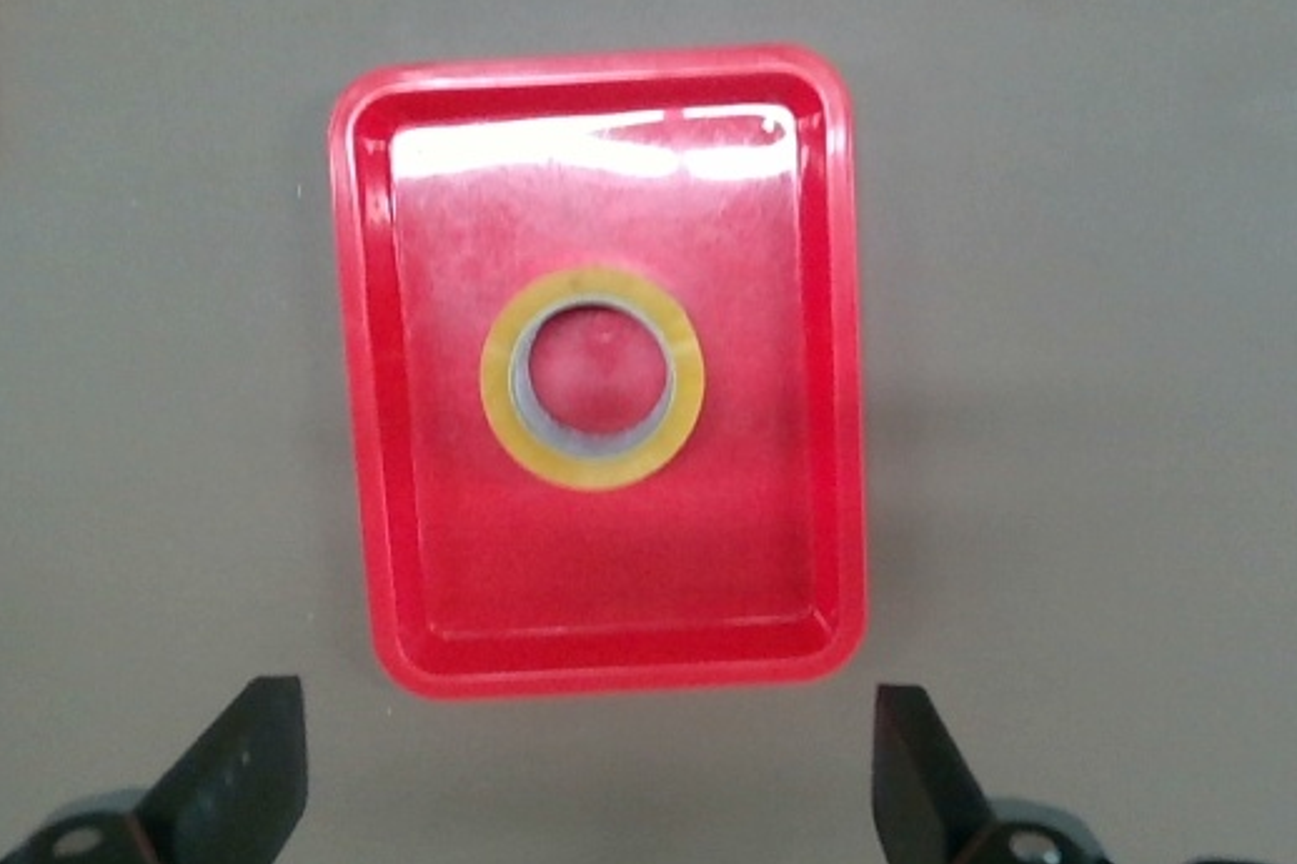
What is wider in real life, the glossy red tray located at 597,251 or the tape?
[A] the glossy red tray
[B] the tape
Answer:
[A]
Down or up in the picture: which way must the tape go to end up at the glossy red tray located at 597,251?
[A] up
[B] down
Answer:
[A]
